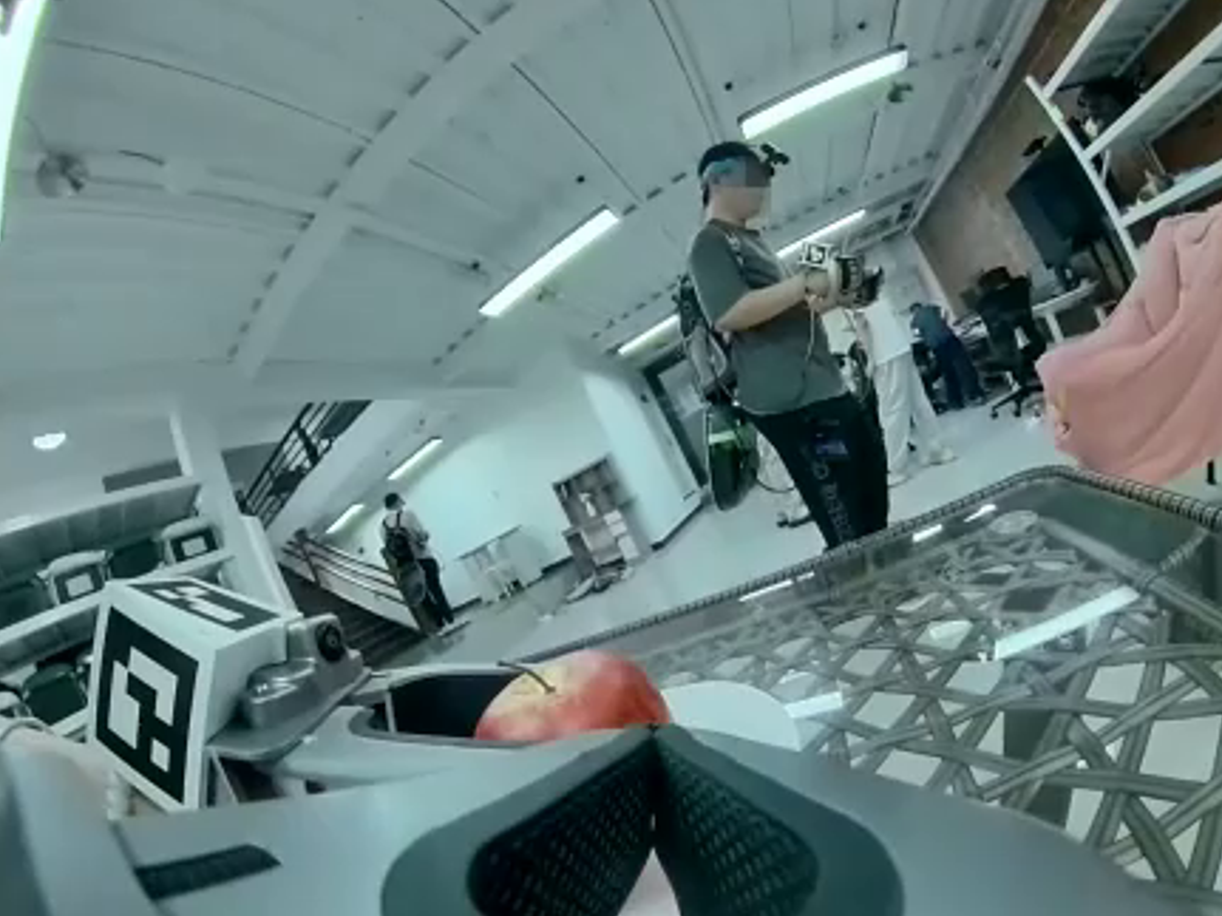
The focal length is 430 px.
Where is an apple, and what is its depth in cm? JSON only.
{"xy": [568, 701], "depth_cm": 14.8}
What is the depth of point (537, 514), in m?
4.871
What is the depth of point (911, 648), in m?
0.197
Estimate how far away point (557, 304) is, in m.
4.007
